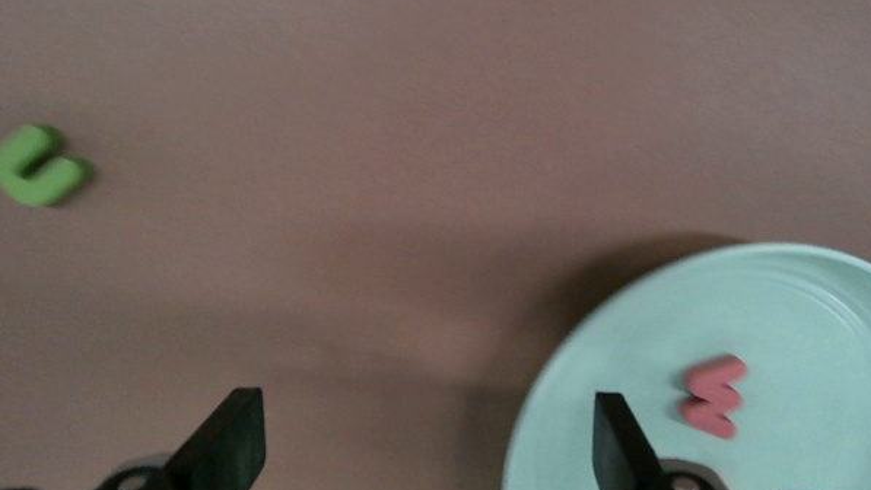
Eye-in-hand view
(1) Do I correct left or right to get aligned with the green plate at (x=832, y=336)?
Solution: Going by the photo, right.
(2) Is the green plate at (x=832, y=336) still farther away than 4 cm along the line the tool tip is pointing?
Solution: Yes.
